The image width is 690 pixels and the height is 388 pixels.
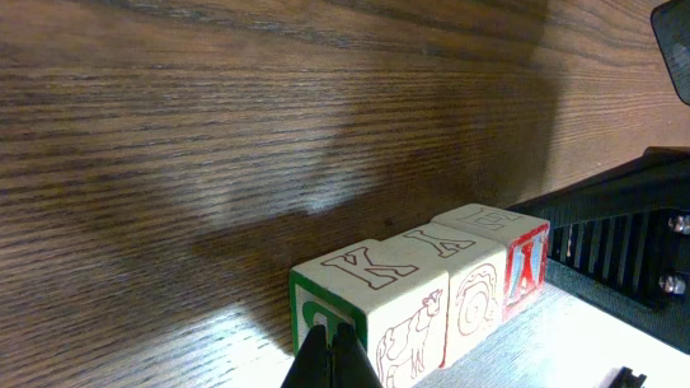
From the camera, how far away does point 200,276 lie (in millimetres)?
94

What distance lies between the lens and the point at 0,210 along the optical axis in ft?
0.222

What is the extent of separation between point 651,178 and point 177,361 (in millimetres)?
164

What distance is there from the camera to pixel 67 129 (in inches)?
2.84

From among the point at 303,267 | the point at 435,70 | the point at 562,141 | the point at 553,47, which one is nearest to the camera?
the point at 303,267

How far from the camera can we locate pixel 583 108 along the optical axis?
0.232 metres

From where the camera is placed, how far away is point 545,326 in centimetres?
25.5

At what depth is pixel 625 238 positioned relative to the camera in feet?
0.512

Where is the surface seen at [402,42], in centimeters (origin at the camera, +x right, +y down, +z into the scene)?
(1.7, -4.6, 12.5)

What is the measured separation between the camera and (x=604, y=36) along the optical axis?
0.233 m

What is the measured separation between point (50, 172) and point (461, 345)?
109mm

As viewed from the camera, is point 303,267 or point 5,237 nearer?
point 5,237

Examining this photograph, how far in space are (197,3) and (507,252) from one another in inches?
4.27

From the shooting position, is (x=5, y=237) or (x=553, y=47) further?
(x=553, y=47)

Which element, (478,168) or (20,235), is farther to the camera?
(478,168)

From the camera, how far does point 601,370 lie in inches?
14.80

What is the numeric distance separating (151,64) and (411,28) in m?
0.079

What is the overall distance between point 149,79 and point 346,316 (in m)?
0.065

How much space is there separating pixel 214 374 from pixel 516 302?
9.9cm

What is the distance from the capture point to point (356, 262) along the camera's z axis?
113 millimetres

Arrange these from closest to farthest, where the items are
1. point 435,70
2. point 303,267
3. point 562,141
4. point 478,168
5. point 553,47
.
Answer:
point 303,267
point 435,70
point 478,168
point 553,47
point 562,141

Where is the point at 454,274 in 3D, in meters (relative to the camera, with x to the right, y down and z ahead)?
(0.029, 0.021, 0.110)

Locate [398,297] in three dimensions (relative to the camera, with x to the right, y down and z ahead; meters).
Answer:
(0.012, 0.024, 0.095)
